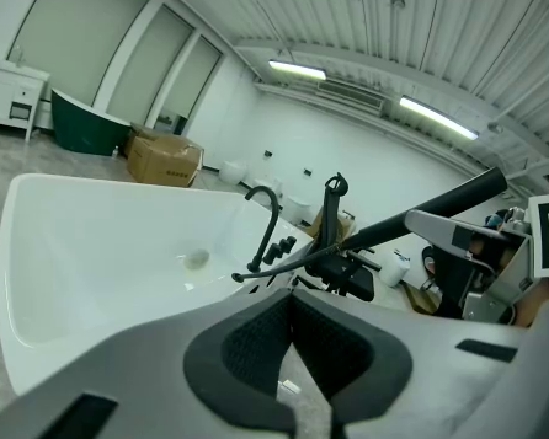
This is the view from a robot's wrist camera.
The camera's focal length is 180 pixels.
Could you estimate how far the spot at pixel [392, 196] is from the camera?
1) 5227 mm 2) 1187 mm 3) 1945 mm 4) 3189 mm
4
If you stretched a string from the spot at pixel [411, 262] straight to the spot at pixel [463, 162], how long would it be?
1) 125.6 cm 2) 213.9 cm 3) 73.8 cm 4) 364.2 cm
2
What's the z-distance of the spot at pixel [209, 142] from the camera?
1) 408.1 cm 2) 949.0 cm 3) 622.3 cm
1
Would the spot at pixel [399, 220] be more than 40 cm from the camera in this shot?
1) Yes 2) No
2
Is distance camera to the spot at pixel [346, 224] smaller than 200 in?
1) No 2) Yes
2
